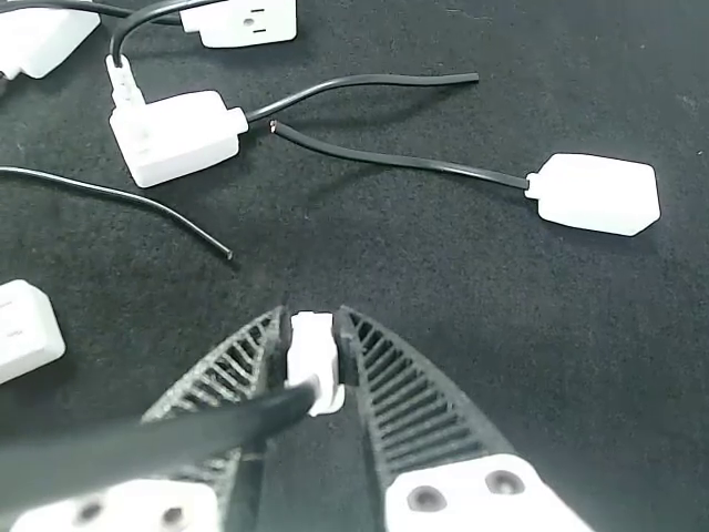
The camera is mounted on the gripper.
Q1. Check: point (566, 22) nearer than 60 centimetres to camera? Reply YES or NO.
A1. YES

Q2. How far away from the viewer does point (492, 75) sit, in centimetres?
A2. 26.8 centimetres

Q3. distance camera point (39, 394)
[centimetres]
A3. 19.0 centimetres

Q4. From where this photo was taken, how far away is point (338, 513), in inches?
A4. 7.2 inches

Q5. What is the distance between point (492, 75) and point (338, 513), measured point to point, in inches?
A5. 8.7 inches

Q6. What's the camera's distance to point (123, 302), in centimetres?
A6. 20.6 centimetres

